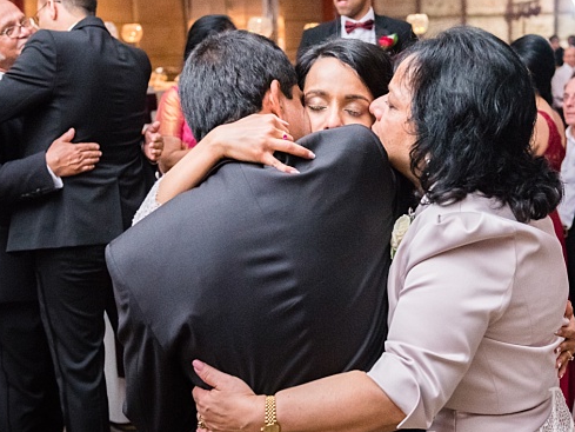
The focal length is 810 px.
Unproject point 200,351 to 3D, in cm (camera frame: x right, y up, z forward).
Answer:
(-13, -20, 122)

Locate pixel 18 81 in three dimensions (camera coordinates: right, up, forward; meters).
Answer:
(-0.81, 0.40, 2.50)

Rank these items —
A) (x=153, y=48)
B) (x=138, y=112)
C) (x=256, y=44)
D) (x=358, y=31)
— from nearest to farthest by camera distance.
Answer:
(x=256, y=44), (x=138, y=112), (x=358, y=31), (x=153, y=48)

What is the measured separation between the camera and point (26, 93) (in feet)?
8.24

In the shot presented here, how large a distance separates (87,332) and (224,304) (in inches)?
67.1

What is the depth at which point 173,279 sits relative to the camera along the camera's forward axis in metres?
1.16

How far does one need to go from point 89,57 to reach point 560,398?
69.6 inches

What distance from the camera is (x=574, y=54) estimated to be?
31.9ft

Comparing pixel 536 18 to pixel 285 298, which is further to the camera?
pixel 536 18

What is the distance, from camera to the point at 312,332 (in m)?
1.20

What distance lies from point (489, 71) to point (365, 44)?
0.67m

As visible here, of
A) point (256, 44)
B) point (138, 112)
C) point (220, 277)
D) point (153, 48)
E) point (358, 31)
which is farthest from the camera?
point (153, 48)

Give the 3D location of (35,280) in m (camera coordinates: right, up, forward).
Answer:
(-0.84, -0.22, 2.78)

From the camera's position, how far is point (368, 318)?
1253 millimetres

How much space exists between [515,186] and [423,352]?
12.3 inches

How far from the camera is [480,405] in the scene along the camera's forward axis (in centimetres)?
134

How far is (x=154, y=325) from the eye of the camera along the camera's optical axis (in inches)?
46.7

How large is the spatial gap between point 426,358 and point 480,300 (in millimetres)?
120

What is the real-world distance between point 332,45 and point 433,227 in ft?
2.75

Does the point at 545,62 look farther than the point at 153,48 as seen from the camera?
No

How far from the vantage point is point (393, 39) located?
323 centimetres

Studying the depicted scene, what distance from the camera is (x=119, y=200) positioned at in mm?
2722

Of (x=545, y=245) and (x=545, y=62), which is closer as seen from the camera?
(x=545, y=245)
